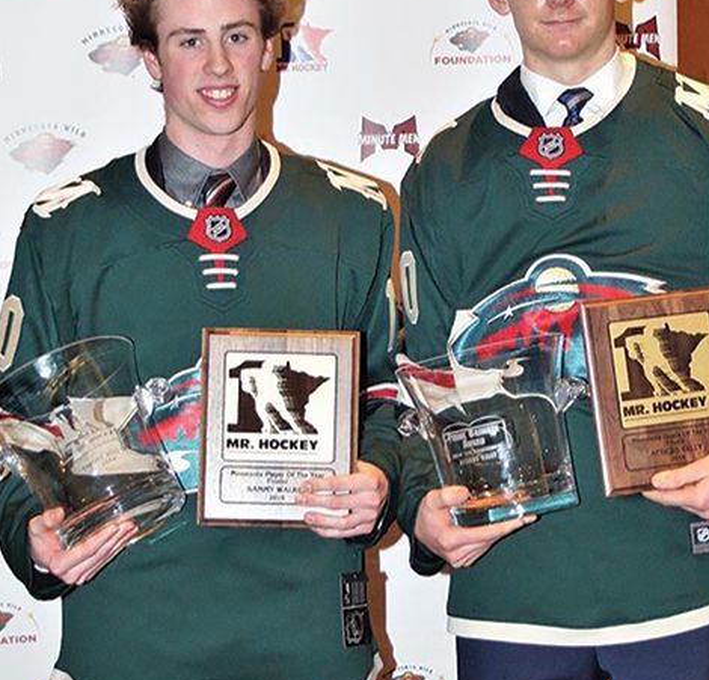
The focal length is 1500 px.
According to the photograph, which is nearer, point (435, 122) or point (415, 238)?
point (415, 238)

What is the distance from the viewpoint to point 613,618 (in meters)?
2.14

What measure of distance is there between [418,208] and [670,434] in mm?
545

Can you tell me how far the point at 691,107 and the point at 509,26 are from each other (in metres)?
0.94

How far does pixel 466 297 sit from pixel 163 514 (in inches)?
21.9

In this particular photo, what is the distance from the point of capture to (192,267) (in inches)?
87.1

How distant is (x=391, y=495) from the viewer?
220 cm

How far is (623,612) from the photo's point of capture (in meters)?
2.14

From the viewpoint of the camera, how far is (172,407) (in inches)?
87.2

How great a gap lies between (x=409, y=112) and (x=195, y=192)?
0.99 m

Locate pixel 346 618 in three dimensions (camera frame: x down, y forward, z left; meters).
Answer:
(0.40, 2.18, 0.01)

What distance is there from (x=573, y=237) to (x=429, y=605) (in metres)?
1.25

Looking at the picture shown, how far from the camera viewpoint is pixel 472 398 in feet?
6.94

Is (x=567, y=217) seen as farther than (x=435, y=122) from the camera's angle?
No

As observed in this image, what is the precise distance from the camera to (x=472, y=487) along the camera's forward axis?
2.14m

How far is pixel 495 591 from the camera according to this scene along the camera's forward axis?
220 cm

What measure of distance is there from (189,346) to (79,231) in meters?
0.25

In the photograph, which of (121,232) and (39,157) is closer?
(121,232)

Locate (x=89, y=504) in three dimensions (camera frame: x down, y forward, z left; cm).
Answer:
(23, 211, 37)

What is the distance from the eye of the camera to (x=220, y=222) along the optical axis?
2225 mm

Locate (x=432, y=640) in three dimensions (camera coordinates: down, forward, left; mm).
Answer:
(642, 3216, -166)
